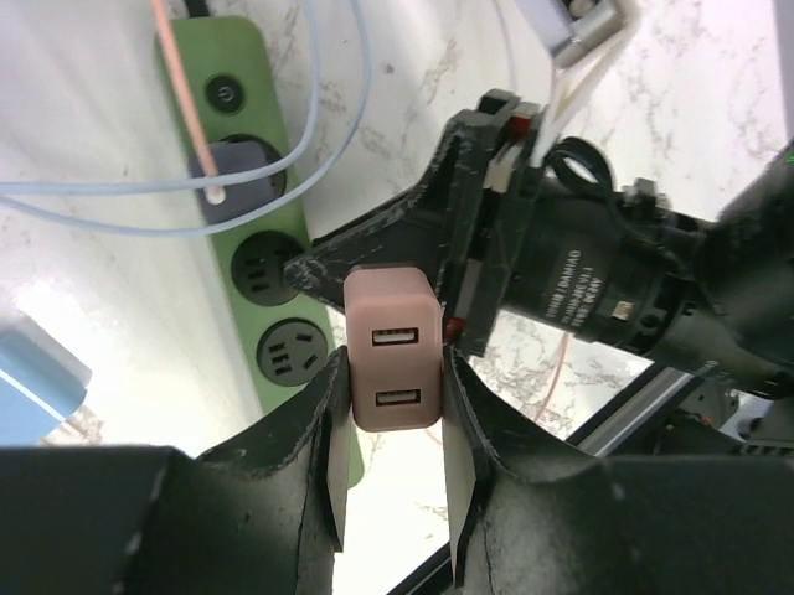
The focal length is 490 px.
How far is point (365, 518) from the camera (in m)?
0.329
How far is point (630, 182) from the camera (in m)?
0.366
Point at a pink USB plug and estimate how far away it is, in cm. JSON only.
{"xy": [392, 310], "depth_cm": 12.6}
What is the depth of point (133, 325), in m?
0.240
